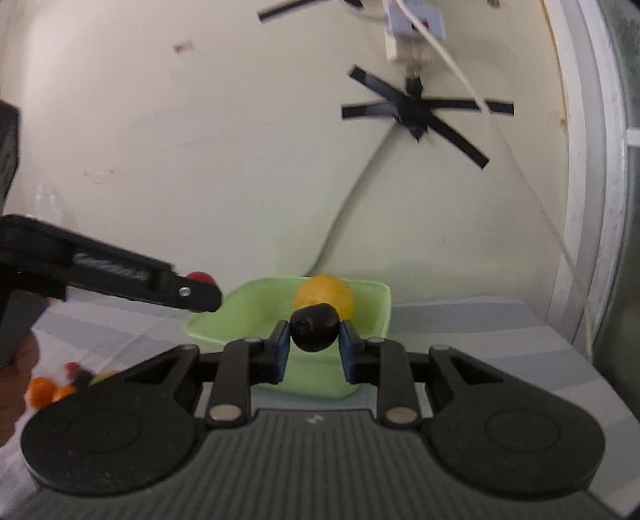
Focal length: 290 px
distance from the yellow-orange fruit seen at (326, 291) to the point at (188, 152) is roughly 273 mm
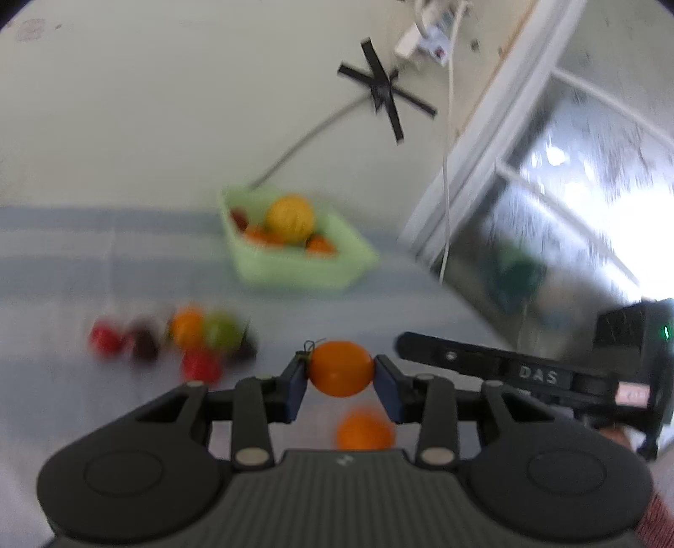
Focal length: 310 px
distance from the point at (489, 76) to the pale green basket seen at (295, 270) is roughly 594 mm
